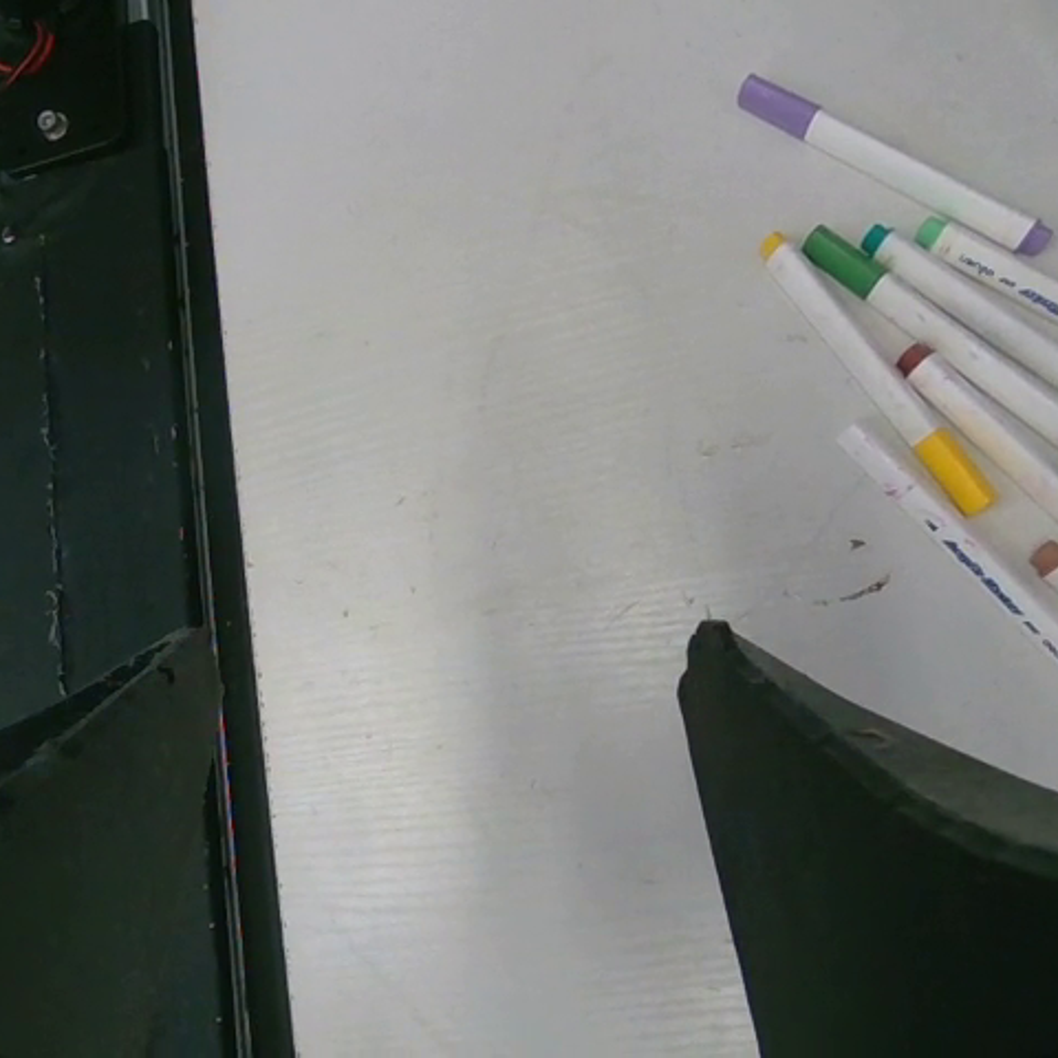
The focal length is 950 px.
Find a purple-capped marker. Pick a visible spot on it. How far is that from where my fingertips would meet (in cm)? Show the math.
Where the fingertips would meet: at (450, 651), depth ≈ 14.9 cm
Purple-capped marker: at (783, 109), depth ≈ 35.4 cm
Forward = object depth − fingertip depth = 35.4 − 14.9 = 20.5 cm
Right of the fingertips ≈ 12.3 cm
Down from the fingertips ≈ -17.8 cm
Straight-line distance = √(forward² + right² + down²) = √(20.5² + 12.3² + (-17.8)²) = 29.8 cm
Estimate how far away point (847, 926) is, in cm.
8.8
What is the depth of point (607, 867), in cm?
33.9
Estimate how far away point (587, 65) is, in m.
0.39
